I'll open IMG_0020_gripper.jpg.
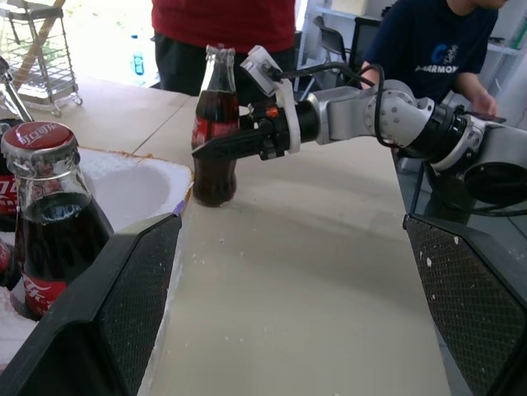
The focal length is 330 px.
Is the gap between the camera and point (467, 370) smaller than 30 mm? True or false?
False.
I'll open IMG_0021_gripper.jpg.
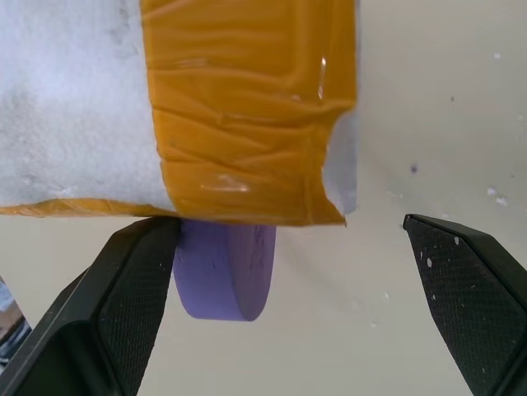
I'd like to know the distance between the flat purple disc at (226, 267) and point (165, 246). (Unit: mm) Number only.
20
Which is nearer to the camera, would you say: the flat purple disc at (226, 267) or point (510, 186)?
flat purple disc at (226, 267)
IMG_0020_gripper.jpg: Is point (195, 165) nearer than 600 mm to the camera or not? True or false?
True.
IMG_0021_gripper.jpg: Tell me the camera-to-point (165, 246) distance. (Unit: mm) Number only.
83
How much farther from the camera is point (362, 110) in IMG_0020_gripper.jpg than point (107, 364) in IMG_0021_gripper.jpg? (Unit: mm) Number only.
301
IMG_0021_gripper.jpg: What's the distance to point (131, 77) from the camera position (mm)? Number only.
60
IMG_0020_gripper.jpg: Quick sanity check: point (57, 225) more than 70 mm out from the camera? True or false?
True.
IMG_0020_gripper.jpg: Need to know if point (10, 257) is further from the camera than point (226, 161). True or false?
False.
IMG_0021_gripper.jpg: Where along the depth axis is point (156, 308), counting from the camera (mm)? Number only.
79
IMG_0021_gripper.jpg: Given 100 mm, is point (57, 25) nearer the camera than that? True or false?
True.
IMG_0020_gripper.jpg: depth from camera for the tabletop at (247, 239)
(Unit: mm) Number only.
362
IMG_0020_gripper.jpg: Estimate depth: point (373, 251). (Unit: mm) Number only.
374
